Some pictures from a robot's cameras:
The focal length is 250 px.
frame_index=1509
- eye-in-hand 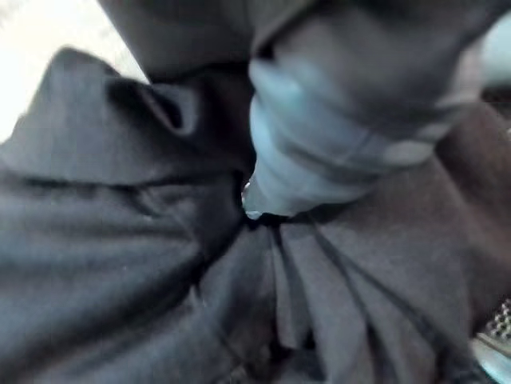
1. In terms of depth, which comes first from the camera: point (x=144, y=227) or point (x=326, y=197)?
point (x=326, y=197)
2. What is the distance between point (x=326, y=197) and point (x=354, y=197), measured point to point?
approx. 0.7 centimetres
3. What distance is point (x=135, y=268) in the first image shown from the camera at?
approx. 8.4 centimetres
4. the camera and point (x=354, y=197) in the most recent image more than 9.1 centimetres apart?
no
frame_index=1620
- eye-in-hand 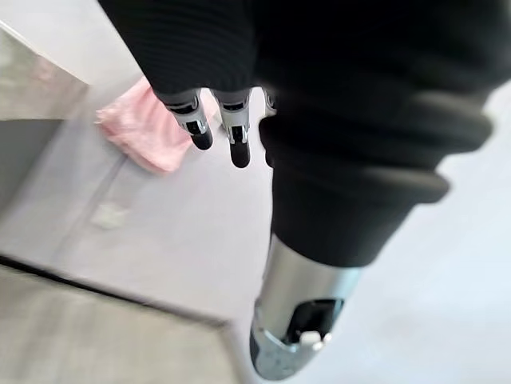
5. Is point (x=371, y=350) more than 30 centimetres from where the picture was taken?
yes
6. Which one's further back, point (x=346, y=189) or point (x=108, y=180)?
point (x=108, y=180)
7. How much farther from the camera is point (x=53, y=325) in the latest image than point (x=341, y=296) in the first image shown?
69.9 centimetres
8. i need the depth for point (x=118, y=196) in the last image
approx. 90.8 centimetres
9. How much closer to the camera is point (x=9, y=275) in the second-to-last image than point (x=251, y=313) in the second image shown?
102.4 centimetres
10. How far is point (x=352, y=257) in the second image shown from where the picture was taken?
approx. 9.3 centimetres
